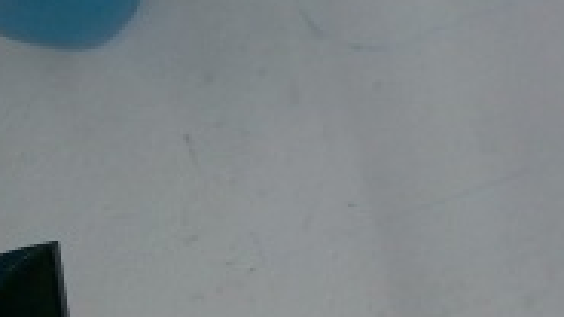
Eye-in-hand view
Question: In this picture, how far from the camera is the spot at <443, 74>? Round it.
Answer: The spot at <443, 74> sits about 29 cm away.

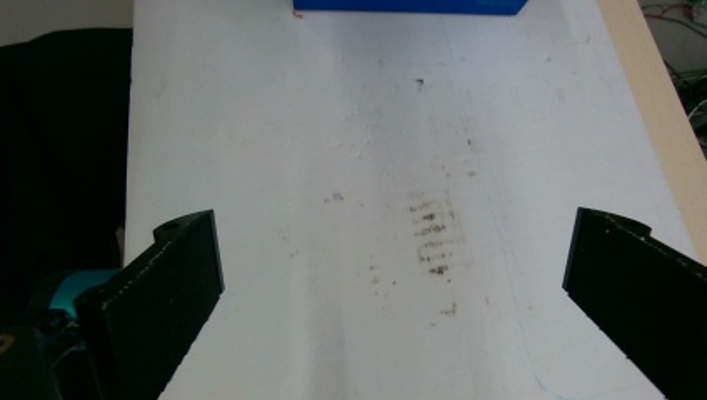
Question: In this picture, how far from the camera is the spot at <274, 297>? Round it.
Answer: The spot at <274, 297> sits about 27 cm away.

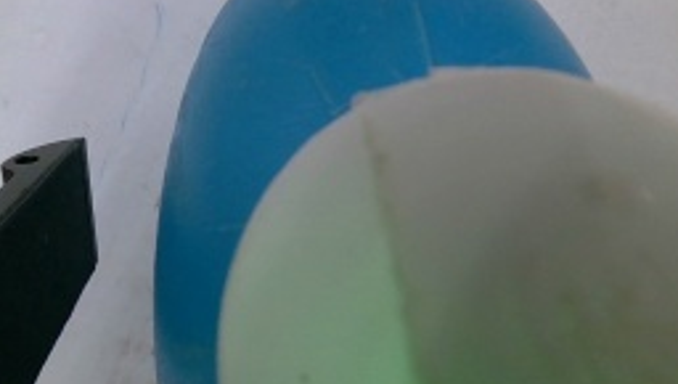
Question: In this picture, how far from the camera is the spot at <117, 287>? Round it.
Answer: The spot at <117, 287> sits about 21 cm away.

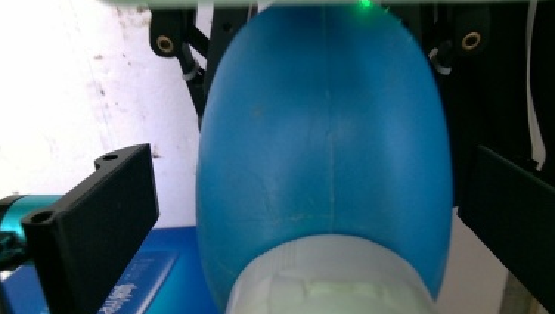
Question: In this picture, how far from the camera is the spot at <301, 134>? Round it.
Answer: The spot at <301, 134> sits about 7 cm away.

